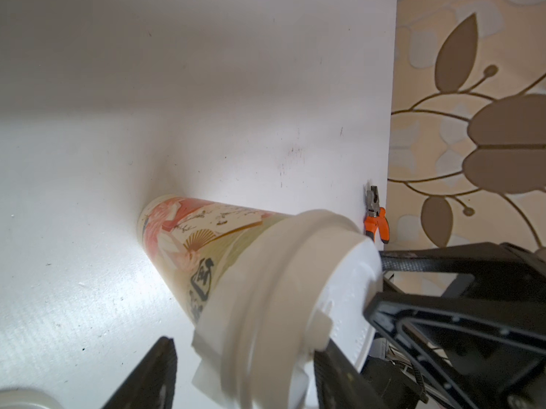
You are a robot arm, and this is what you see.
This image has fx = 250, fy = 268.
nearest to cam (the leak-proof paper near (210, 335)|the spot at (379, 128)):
The leak-proof paper near (210, 335)
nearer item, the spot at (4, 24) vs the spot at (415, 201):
The spot at (4, 24)
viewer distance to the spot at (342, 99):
15.3 inches
